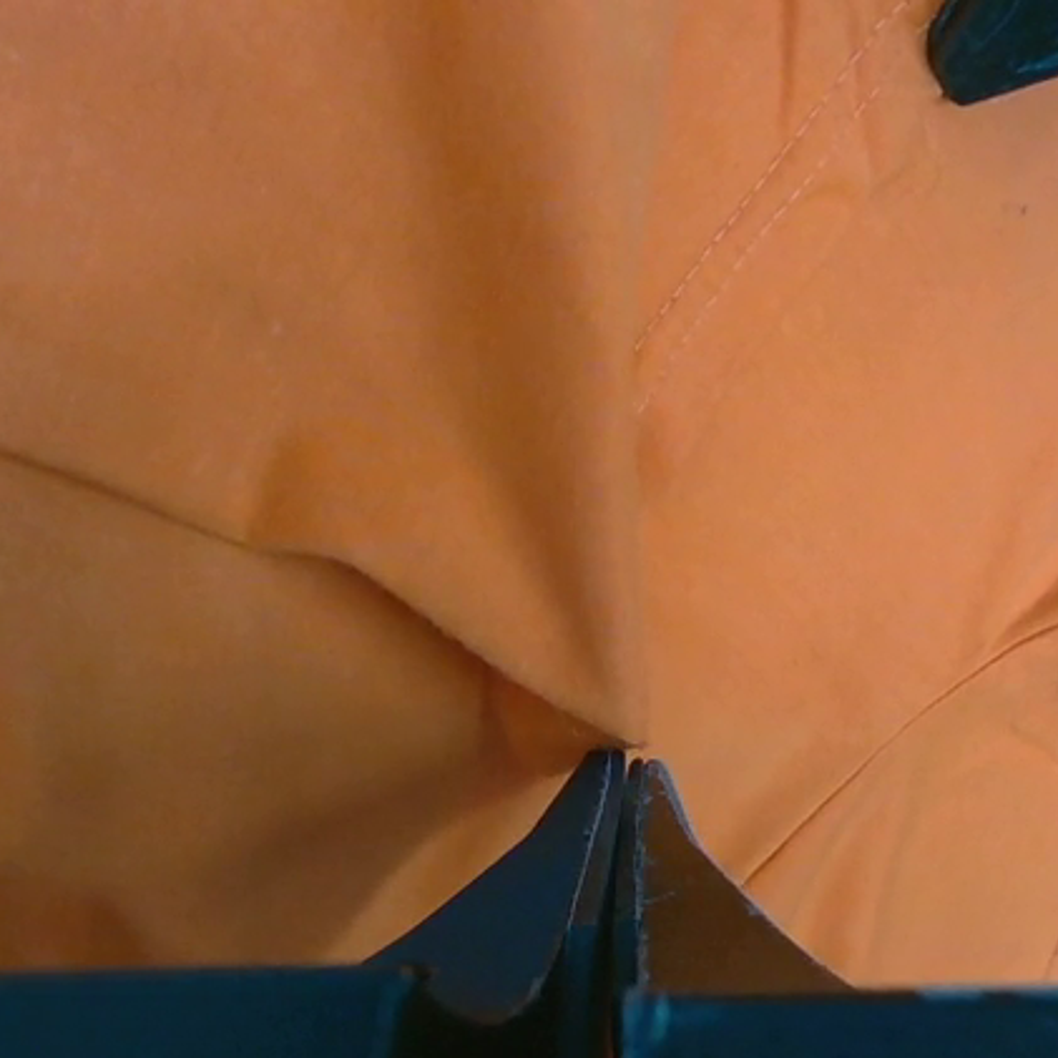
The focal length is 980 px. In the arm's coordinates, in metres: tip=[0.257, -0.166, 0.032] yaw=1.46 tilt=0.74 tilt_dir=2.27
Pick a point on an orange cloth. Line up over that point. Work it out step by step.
Orange cloth: at (398, 403)
Where the gripper would land: (584, 738)
Gap right in the image ≈ -0.024 m
Gap up in the image ≈ 0.055 m
Image right, in the arm's axes = (cos(yaw), sin(yaw)) = (cos(1.46), sin(1.46)) = (0.111, 0.994)
Image up, in the arm's axes = (-sin(yaw), cos(yaw)) = (-0.994, 0.111)
Move = gap right × image right + gap up × image up = -0.024 × (0.111, 0.994) + 0.055 × (-0.994, 0.111) = (-0.057, -0.018) m
Target = tip + move = (0.257, -0.166) + (-0.057, -0.018) = (0.200, -0.184) m
Distance to move = √((-0.057)² + (-0.018)²) = 0.060 m
Lined up before the move (within 0.02 m)? 0.060 ≥ 0.02, so no
